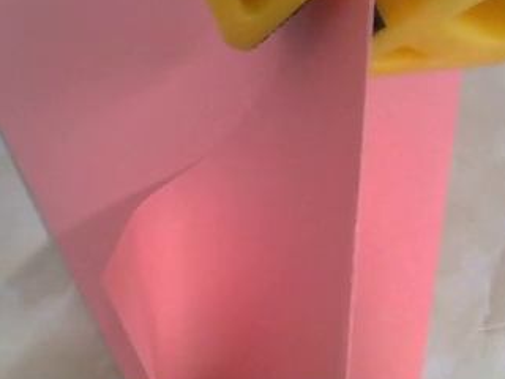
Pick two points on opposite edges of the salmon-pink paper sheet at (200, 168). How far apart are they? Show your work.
Physical size ≈ 8.0 cm
Endpoints: (57, 239), (383, 79)
Size in the image = √((383 − 57)² + (239 − 79)²) = 363 px
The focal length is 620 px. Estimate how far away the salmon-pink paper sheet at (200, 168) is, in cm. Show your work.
Depth = focal length × physical size / size in the image = 620 × 8.0 / 363 = 13.7 cm
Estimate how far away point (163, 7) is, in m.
0.146
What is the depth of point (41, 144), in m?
0.132
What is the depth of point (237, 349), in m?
0.109
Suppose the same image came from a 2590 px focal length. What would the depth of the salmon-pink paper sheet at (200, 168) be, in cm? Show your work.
Depth = focal length × physical size / size in the image = 2590 × 8.0 / 363 = 57.1 cm
